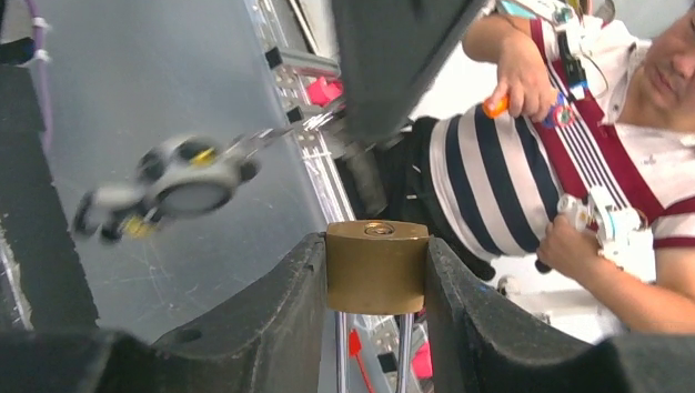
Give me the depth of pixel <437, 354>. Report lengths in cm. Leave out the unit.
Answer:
10.9
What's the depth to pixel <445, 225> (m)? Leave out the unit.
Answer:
1.014
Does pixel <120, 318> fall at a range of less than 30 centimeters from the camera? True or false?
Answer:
false
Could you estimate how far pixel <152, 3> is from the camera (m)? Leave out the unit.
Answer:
0.632
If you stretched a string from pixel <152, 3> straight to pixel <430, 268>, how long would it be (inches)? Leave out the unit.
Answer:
25.0
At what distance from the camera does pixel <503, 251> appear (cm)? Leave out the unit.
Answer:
100.5
